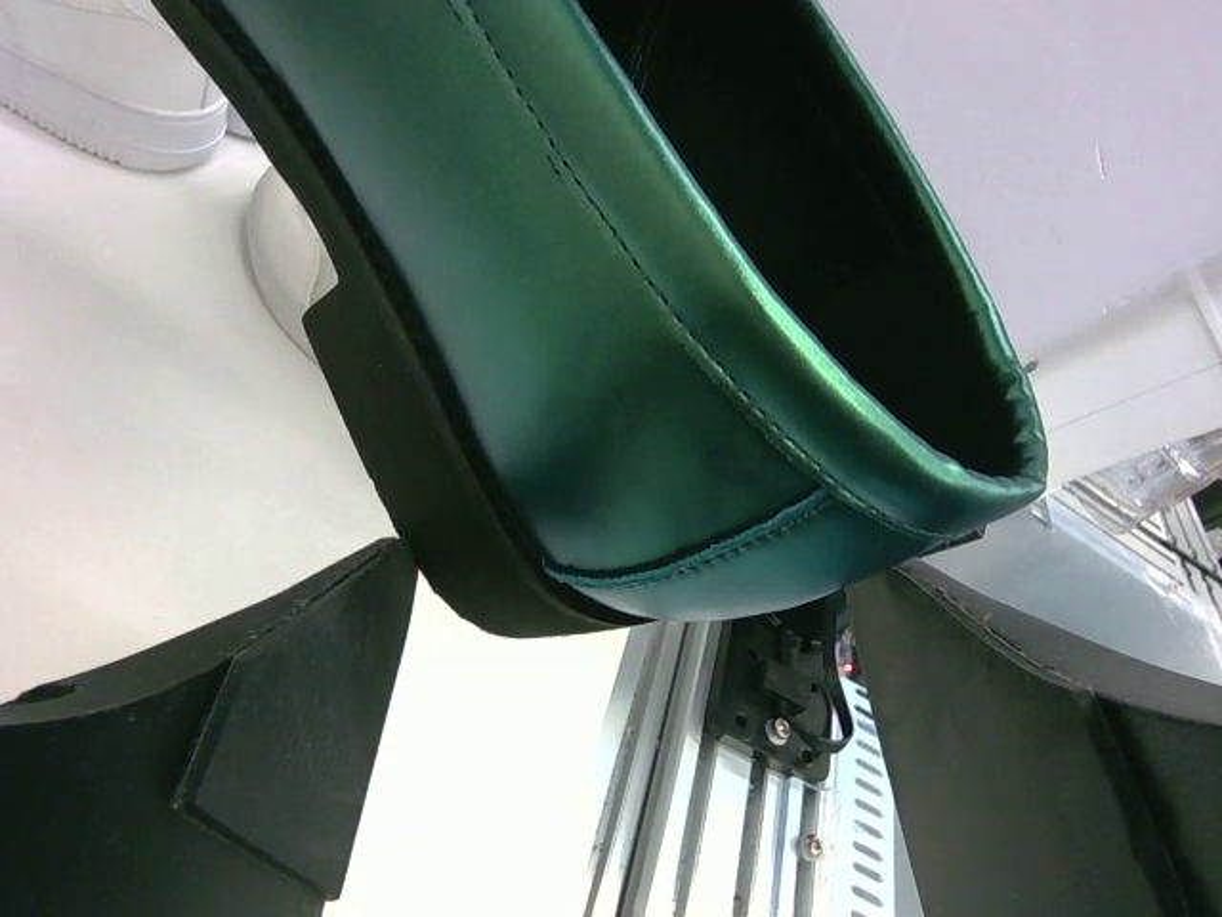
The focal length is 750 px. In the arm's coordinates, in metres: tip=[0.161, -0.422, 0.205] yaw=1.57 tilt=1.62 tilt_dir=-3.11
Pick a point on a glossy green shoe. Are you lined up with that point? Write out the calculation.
Glossy green shoe: pixel (663, 352)
Where the gripper would land, going straight down: (389, 823)
Offset right in the image ~ -0.024 m, ignoring height (the point only appears right of the landing spot because of the viewpoint)
Offset up in the image ~ -0.013 m, ignoring height (the point only appears above the landing spot because of the viewpoint)
Image right, in the arm's axes = (cos(yaw), sin(yaw)) = (cos(1.57), sin(1.57)) = (0.001, 1.000)
Image up, in the arm's axes = (-sin(yaw), cos(yaw)) = (-1.000, 0.001)
Move = offset right * image right + offset up * image up = -0.024 * (0.001, 1.000) + (-0.013) * (-1.000, 0.001) = (0.013, -0.024) m
Target = tip + move = (0.161, -0.422) + (0.013, -0.024) = (0.174, -0.446) m
Length of the move = sqrt(0.013**2 + (-0.024)**2) = 0.027 m
Lined up (within 0.02 m)? 0.027 >= 0.02, so no
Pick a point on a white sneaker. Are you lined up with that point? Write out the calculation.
White sneaker: pixel (96, 71)
Where the gripper would land, going straight down: (389, 823)
Offset right in the image ~ -0.222 m
Offset up in the image ~ 0.281 m
Image right, in the arm's axes = (cos(yaw), sin(yaw)) = (cos(1.57), sin(1.57)) = (0.001, 1.000)
Image up, in the arm's axes = (-sin(yaw), cos(yaw)) = (-1.000, 0.001)
Move = offset right * image right + offset up * image up = -0.222 * (0.001, 1.000) + 0.281 * (-1.000, 0.001) = (-0.281, -0.222) m
Target = tip + move = (0.161, -0.422) + (-0.281, -0.222) = (-0.120, -0.644) m
Length of the move = sqrt((-0.281)**2 + (-0.222)**2) = 0.358 m
Lined up (within 0.02 m)? 0.358 >= 0.02, so no
